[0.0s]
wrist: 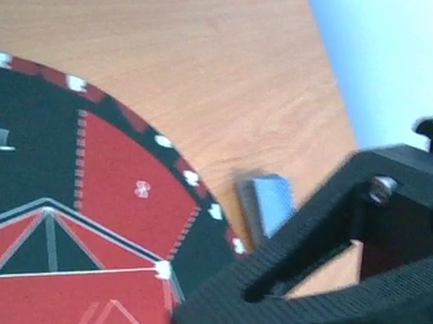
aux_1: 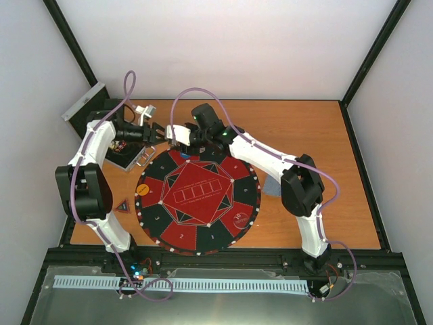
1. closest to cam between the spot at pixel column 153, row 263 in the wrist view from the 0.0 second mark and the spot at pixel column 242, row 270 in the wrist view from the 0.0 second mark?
The spot at pixel column 242, row 270 in the wrist view from the 0.0 second mark.
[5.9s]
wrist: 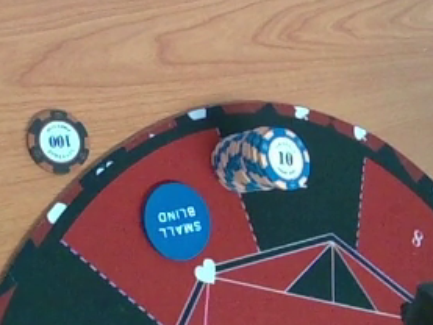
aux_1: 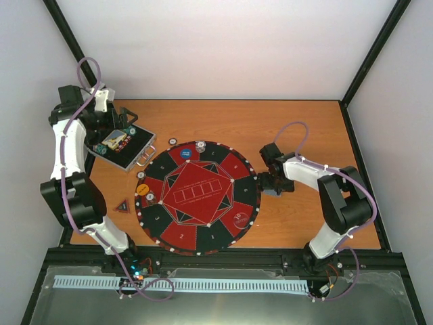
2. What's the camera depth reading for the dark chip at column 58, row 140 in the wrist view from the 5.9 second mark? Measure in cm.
36 centimeters.
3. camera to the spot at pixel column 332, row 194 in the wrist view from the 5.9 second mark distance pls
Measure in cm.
48 centimeters.
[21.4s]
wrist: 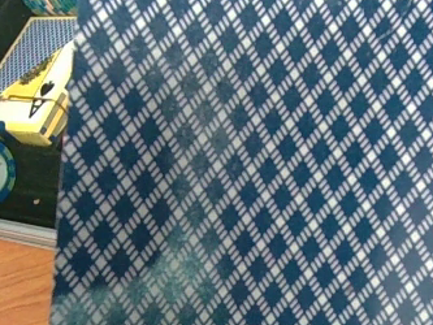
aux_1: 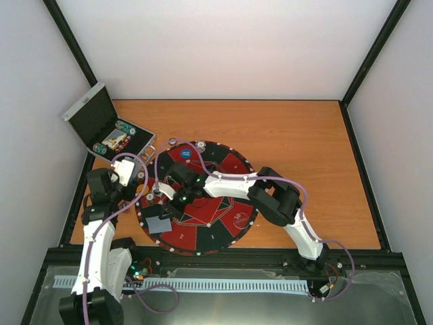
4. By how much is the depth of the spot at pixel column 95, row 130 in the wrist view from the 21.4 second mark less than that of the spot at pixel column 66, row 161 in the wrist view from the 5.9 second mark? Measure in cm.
30 centimeters.
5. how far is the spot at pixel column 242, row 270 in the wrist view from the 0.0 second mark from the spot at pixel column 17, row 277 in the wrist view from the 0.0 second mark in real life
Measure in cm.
23 centimeters.
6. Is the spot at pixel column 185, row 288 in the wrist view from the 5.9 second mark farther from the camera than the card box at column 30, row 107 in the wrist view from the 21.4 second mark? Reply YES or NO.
YES.
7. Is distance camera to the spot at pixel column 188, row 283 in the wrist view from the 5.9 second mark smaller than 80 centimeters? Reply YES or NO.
YES.
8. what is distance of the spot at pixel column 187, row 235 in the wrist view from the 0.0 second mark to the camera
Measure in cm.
43 centimeters.
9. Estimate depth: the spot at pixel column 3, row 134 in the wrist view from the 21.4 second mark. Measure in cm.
32 centimeters.
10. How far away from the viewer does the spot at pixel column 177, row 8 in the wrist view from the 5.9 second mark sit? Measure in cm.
45 centimeters.
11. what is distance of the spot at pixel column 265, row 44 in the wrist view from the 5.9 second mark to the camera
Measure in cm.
49 centimeters.
